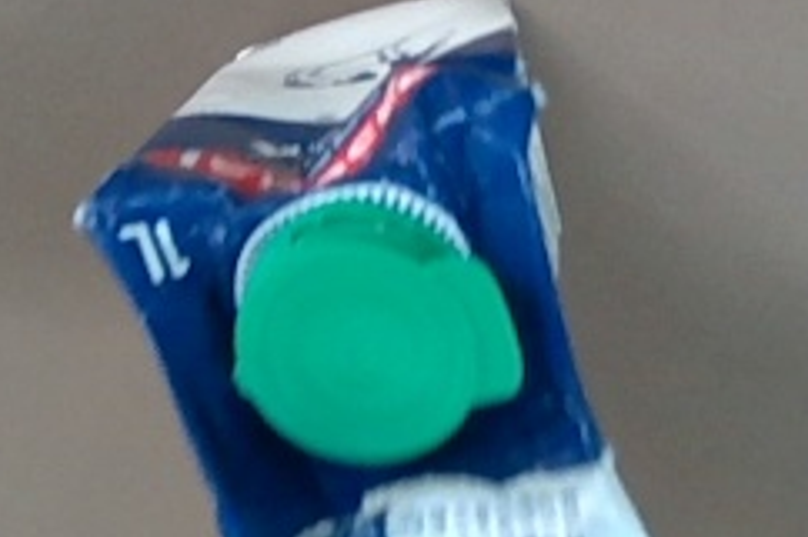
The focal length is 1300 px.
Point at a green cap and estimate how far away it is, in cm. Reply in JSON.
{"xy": [368, 328], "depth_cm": 16.1}
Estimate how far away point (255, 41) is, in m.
0.34
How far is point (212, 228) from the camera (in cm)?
17.0
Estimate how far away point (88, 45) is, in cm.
34.8
